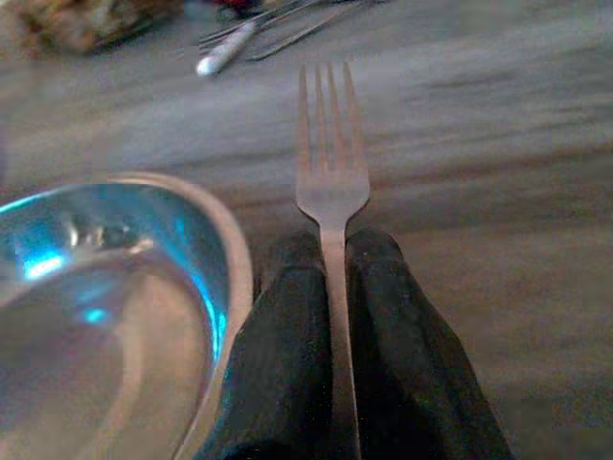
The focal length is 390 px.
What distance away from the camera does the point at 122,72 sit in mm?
324

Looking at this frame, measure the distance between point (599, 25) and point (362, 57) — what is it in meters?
0.12

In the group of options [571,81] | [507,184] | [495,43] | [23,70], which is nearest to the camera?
[507,184]

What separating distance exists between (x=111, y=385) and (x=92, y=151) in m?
0.16

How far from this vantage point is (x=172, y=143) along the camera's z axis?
21.5 cm

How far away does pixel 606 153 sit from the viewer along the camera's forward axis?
140mm

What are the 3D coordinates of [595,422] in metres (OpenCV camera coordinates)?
(0.064, 0.044, 0.085)

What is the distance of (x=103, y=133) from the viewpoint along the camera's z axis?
24.4 centimetres

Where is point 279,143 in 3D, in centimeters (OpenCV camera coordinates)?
(-1.3, -4.0, 18.6)

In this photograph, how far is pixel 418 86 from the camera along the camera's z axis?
19.5 cm

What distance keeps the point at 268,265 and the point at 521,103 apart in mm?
147

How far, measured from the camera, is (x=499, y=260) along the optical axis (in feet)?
0.39

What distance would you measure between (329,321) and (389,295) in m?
0.01

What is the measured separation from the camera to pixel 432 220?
0.13 m

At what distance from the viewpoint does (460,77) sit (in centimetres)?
19.3

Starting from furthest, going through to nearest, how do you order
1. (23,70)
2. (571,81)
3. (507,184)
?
1. (23,70)
2. (571,81)
3. (507,184)

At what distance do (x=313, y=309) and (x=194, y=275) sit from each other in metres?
0.07

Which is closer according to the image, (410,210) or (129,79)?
(410,210)

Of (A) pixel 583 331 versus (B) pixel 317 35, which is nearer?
(A) pixel 583 331

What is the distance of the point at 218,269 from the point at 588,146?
142 millimetres

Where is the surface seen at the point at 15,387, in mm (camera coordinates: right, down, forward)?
(-94, 53, 125)

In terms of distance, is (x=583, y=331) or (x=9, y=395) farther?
(x=9, y=395)

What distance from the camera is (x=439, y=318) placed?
0.220ft
